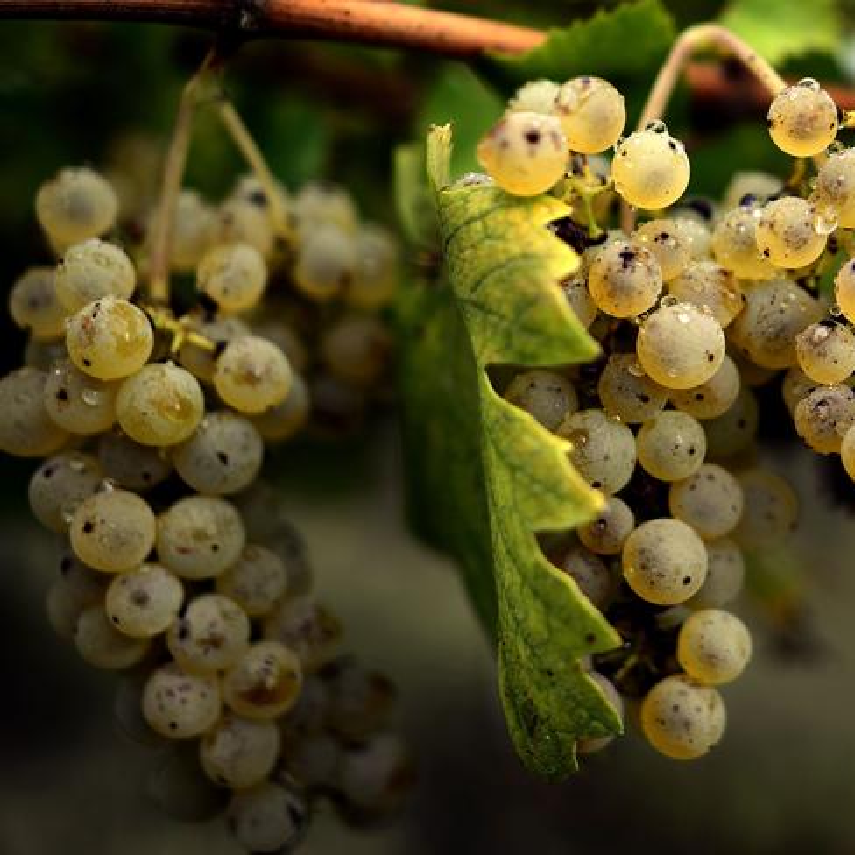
Range to the green grape near <524, 153>? Round it. Don't use digits.
Answer: Twelve inches.
How long would a straight line from the grape leaf near <501, 454> to the green grape near <524, 153> be? Round it. Don't use digits.
Answer: Two inches.
How about the green grape near <524, 153>, does it exceed 1 inch across? Answer yes or no.
Answer: No.
How far away does the grape leaf near <501, 454> sit from the point where this was shot? Round it. Don't use digits.
Answer: Twelve inches.
